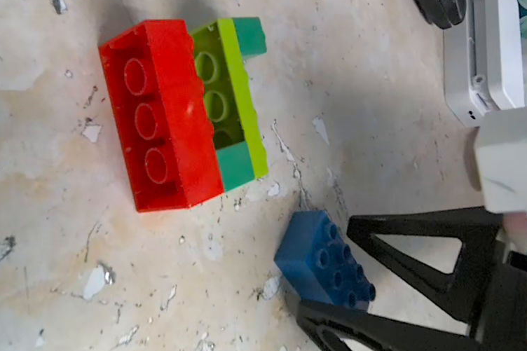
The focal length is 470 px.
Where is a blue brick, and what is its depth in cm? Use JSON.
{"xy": [322, 270], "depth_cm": 23.3}
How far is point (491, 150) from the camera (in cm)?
14.6
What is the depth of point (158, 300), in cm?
18.6
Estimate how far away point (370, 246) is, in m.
0.253
